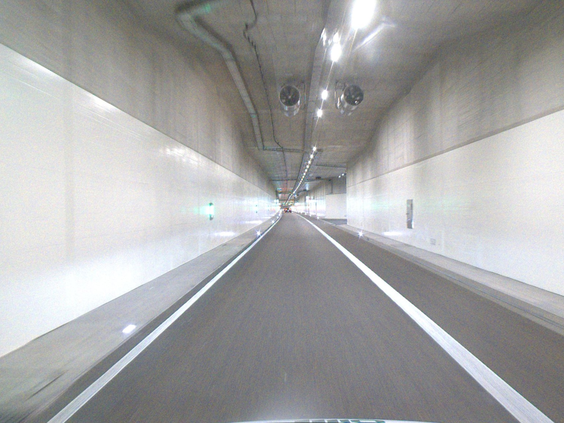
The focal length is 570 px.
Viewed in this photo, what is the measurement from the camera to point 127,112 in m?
10.2

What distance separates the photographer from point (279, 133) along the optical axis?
3192 cm

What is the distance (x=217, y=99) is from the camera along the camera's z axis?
22.4m

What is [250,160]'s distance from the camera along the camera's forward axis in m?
39.7

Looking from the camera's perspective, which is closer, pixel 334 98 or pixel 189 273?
pixel 189 273

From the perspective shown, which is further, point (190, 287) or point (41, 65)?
point (190, 287)

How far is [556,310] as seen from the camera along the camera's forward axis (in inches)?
316

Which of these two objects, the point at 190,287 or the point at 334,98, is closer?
the point at 190,287

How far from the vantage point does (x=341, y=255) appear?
57.6ft

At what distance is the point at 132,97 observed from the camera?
10.5 m

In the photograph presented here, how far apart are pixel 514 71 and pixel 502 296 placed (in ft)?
15.7

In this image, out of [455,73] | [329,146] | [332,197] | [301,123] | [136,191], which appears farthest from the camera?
[332,197]

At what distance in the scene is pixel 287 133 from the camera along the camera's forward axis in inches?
1257

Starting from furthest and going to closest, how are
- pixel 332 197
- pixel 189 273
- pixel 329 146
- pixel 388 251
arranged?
pixel 332 197
pixel 329 146
pixel 388 251
pixel 189 273

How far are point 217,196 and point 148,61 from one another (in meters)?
10.1

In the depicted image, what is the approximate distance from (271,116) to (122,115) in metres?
19.4

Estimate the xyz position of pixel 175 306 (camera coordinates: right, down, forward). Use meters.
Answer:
(-1.64, 1.40, 8.92)

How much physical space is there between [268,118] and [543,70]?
65.3 ft

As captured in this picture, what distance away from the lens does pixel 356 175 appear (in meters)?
41.3

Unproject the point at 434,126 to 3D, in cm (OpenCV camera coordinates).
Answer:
(495, -262, 1820)

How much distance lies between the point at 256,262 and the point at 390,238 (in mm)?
10904

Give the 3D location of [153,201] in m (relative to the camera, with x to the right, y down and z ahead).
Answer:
(-2.64, -0.20, 11.91)

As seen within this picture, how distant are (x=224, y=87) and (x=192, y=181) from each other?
7045mm
